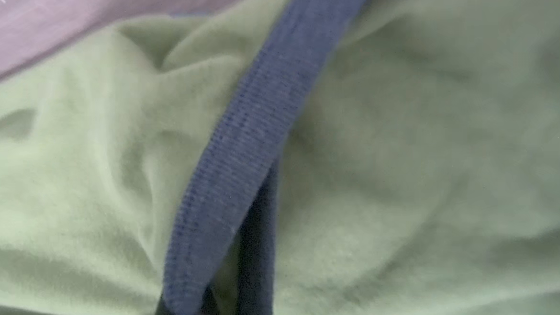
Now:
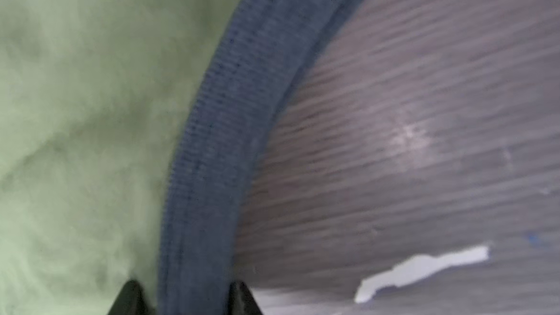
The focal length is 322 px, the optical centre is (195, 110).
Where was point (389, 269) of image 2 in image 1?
out of view
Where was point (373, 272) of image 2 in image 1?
out of view
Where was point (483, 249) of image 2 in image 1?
out of view
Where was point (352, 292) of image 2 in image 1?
out of view
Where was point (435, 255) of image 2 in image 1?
out of view
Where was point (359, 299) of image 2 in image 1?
out of view
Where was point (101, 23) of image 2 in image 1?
out of view
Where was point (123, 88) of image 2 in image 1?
out of view
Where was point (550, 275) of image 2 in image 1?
out of view
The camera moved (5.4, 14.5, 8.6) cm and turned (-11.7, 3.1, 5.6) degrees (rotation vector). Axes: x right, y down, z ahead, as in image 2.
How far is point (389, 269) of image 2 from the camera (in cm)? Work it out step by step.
In image 1: out of view, so can't triangulate
Estimated depth ≈ 8.7 cm
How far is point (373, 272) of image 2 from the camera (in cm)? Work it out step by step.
In image 1: out of view, so can't triangulate
Estimated depth ≈ 8.9 cm
